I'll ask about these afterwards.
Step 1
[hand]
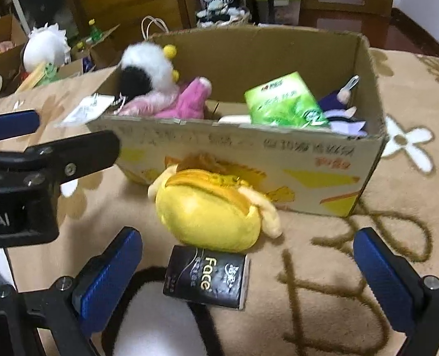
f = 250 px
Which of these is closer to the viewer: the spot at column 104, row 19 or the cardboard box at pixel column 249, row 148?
the cardboard box at pixel column 249, row 148
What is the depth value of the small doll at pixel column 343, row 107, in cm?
Close to 19.5 centimetres.
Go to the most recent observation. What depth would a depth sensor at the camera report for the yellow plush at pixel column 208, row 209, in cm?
The yellow plush at pixel column 208, row 209 sits about 17.6 centimetres away.
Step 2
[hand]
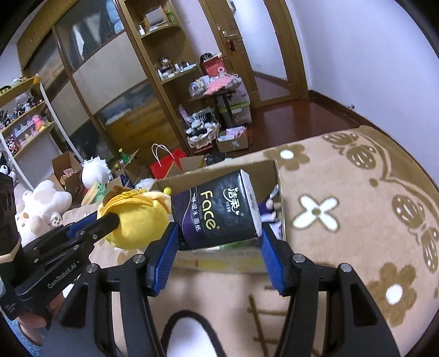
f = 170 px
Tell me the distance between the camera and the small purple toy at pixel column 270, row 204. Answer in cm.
I'd estimate 24.1 centimetres.
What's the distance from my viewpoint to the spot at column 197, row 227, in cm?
About 10.8 centimetres from the camera.
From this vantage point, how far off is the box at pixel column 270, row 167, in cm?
The box at pixel column 270, row 167 sits about 26.1 centimetres away.
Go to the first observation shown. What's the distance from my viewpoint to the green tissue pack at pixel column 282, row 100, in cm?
Depth: 18.1 centimetres.
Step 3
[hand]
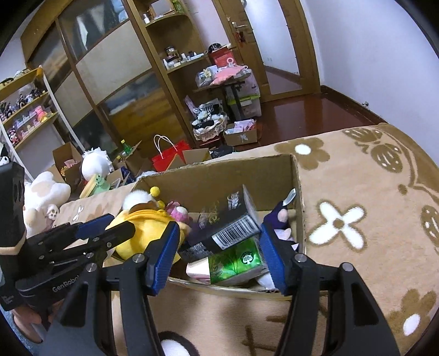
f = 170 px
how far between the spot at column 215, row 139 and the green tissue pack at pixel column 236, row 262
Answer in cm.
About 115.2 centimetres.
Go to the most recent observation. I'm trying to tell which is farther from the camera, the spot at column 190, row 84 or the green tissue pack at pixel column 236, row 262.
That would be the spot at column 190, row 84.
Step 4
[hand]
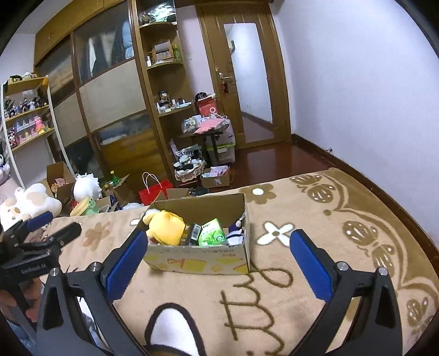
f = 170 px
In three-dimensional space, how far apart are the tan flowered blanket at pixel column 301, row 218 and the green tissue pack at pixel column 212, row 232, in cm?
Just about 23.6 centimetres.
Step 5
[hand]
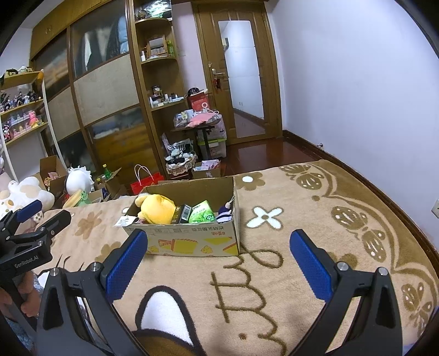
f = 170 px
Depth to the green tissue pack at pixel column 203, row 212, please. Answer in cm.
Estimated at 33.3 centimetres.
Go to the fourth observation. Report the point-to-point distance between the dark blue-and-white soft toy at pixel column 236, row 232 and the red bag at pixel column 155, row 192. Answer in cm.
Around 81.8 centimetres.
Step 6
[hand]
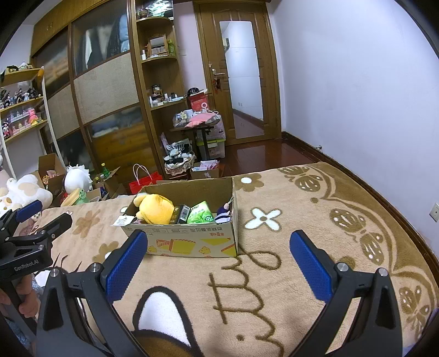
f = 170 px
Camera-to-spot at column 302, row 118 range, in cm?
164.6 centimetres or so.
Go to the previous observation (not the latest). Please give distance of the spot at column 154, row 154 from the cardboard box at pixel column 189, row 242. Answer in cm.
That's roughly 128.4 centimetres.
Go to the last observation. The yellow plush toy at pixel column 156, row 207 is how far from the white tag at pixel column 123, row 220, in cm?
They're about 8.0 centimetres apart.
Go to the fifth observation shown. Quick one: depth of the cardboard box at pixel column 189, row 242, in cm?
That's 31.1 centimetres.
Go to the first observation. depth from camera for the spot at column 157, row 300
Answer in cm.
20.3 centimetres.
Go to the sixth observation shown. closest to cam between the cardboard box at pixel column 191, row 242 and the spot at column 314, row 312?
That's the spot at column 314, row 312.
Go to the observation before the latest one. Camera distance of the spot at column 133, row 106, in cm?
The spot at column 133, row 106 sits about 119.3 centimetres away.
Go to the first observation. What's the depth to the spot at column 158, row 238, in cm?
Roughly 23.7 centimetres.
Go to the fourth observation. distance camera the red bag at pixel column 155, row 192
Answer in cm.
I'd estimate 102.0 centimetres.
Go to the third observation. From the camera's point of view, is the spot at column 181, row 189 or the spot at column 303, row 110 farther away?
The spot at column 303, row 110 is deeper.
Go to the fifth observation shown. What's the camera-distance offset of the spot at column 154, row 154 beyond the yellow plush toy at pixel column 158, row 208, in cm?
Approximately 108.3 centimetres.
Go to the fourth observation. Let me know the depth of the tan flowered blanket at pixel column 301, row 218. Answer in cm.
I'd estimate 39.2 centimetres.
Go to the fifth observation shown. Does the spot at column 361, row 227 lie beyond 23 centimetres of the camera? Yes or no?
yes
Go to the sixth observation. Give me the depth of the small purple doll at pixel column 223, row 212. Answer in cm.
Approximately 35.5 centimetres.
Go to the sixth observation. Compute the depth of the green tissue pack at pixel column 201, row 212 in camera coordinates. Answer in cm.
Approximately 33.3 centimetres.
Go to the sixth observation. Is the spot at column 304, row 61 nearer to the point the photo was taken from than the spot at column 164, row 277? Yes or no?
no
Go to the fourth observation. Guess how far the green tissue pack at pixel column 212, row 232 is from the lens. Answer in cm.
Roughly 31.8 centimetres.
